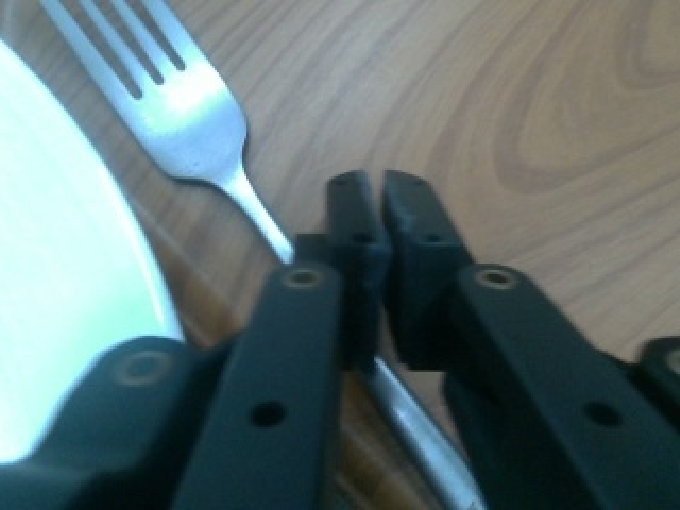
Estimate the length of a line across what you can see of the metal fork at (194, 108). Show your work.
True size: about 2.4 cm
Opposite edges: (142, 146), (226, 85)
Apparent size = sqrt((226 - 142)^2 + (146 - 85)^2) = 104 px
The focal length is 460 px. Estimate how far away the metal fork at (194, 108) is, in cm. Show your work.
Depth = focal length * true size / apparent size = 460 * 2.4 / 104 = 10.6 cm
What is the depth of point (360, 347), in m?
0.087
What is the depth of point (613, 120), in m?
0.122
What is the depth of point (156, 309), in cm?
7.5
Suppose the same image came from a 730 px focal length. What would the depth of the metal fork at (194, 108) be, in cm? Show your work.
Depth = focal length * true size / apparent size = 730 * 2.4 / 104 = 16.8 cm
